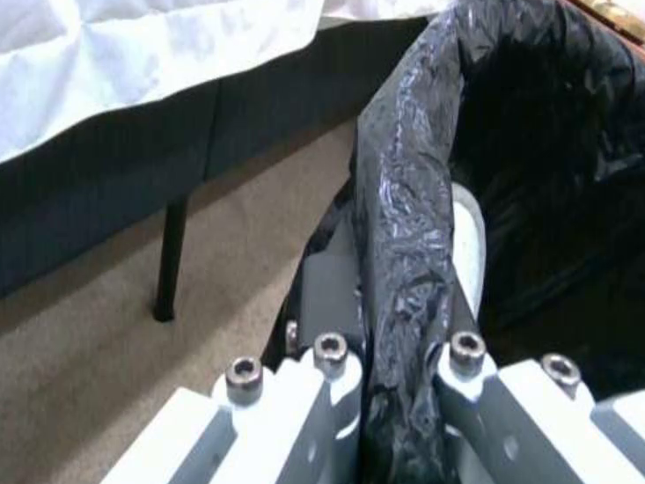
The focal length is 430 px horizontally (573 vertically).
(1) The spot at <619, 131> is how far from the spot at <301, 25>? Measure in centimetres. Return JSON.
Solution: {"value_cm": 23.2}
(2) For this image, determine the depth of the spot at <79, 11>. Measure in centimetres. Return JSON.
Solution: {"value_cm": 19.0}
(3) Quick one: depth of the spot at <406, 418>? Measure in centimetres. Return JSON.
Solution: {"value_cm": 8.7}
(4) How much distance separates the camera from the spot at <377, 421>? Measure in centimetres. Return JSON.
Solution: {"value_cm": 8.9}
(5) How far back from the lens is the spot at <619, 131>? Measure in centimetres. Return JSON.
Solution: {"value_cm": 18.9}
